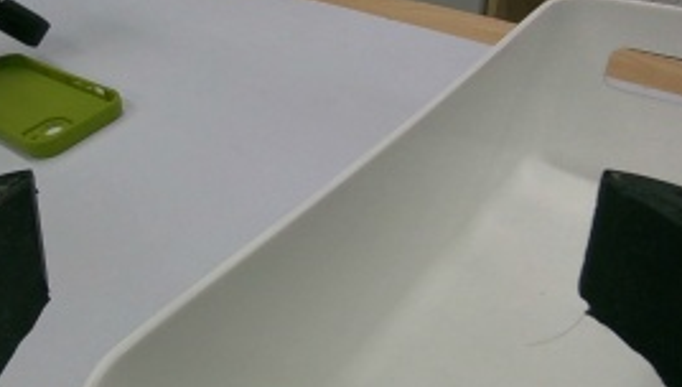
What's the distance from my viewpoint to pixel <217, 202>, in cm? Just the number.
29.8
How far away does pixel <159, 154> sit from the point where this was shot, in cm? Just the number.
33.3
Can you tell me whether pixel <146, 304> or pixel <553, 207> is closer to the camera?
pixel <146, 304>
